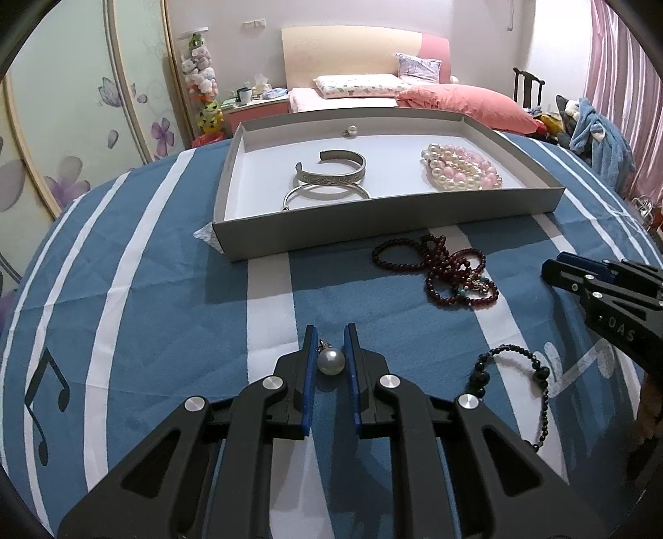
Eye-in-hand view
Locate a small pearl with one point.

(352, 131)

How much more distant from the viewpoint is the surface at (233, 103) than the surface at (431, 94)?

about 53.0 centimeters

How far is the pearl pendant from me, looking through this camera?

about 11.3 centimeters

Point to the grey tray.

(385, 224)

